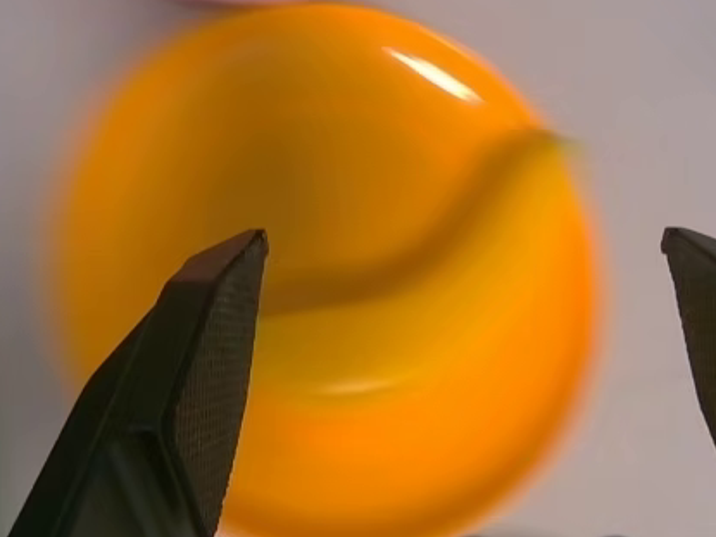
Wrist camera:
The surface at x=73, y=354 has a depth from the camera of 21 centimeters.
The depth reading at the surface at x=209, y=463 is 10 centimeters.
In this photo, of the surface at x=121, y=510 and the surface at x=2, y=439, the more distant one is the surface at x=2, y=439.
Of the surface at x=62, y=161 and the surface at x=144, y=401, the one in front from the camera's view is the surface at x=144, y=401.
